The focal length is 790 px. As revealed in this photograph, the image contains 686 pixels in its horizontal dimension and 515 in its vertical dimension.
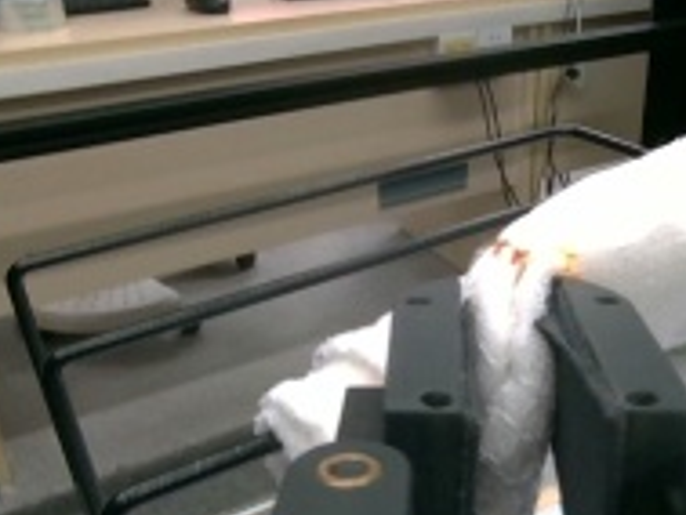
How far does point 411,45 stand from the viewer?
4.838ft

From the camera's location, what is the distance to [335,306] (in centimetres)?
196.1

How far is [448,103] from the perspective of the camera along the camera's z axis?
1.590 m

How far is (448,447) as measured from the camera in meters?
0.076

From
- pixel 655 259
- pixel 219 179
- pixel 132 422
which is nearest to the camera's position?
pixel 655 259

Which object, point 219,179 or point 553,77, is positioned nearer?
point 219,179

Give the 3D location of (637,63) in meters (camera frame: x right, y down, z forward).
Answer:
(0.645, -0.424, 1.686)

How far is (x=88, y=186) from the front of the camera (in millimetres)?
1344

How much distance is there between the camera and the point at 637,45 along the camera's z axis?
4.269 feet

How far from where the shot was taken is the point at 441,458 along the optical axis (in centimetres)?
7.7

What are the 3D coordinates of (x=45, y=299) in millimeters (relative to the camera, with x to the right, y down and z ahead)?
(-493, 73, 1378)

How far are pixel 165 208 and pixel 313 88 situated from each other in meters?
0.458

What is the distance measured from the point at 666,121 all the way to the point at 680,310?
1.443m

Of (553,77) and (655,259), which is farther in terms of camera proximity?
(553,77)

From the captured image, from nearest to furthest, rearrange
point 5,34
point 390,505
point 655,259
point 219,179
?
point 390,505, point 655,259, point 5,34, point 219,179

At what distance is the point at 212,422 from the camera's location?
5.165 ft

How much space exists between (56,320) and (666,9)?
1386mm

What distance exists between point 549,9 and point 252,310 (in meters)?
0.977

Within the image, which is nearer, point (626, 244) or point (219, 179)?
point (626, 244)

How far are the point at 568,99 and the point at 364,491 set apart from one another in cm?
170.0

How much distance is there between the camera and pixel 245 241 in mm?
1507

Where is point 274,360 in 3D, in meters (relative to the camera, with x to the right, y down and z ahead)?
(-0.146, 0.230, 1.754)

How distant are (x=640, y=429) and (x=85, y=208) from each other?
4.469 ft
